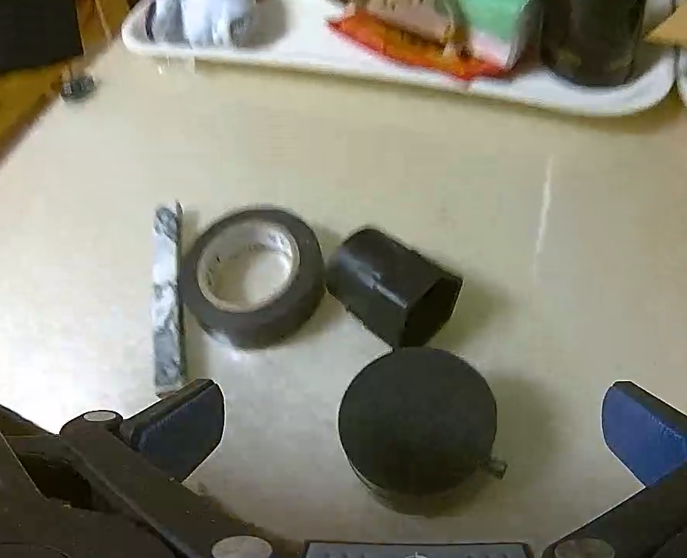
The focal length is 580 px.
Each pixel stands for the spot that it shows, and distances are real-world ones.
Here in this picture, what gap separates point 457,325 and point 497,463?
6.8 cm

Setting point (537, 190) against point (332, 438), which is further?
point (537, 190)

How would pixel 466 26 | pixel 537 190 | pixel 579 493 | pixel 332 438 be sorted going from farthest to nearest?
1. pixel 466 26
2. pixel 537 190
3. pixel 332 438
4. pixel 579 493

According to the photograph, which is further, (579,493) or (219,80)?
(219,80)

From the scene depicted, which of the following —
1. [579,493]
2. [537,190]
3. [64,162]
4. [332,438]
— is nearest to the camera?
[579,493]

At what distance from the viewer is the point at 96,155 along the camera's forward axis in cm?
37.5

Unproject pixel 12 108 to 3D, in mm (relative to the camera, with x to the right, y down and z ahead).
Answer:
(-399, -192, 594)

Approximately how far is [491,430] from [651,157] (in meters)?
0.204

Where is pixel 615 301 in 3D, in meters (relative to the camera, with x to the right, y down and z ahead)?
(0.128, 0.012, 0.255)

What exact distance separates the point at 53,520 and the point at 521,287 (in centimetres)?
24.1

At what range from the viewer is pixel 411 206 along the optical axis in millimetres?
306

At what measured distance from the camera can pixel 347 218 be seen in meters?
0.308

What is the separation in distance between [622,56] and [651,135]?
2.08 inches

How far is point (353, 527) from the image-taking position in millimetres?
223

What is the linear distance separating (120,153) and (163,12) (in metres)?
0.111

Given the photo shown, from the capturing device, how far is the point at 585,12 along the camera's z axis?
293 millimetres

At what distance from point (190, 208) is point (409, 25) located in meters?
0.182

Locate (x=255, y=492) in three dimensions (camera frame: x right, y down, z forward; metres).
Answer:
(-0.039, 0.091, 0.237)

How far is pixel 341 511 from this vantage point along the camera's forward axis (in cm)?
22.7

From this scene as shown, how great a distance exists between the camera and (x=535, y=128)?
323 mm

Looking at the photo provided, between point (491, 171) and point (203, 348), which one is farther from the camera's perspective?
point (491, 171)

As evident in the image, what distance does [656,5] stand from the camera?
361 mm

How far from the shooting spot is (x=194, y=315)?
273 mm
